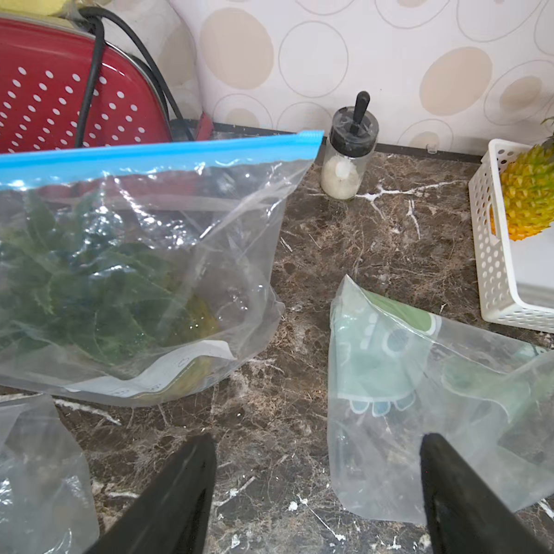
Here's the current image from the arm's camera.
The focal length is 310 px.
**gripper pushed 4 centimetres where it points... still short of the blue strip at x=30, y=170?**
Yep

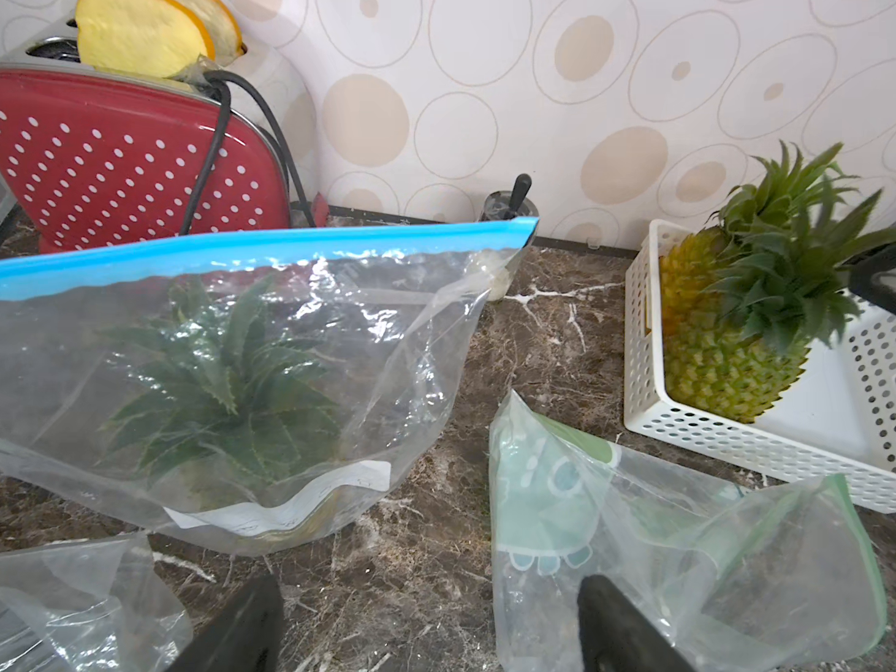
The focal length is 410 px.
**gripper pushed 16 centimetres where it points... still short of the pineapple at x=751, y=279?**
Yep

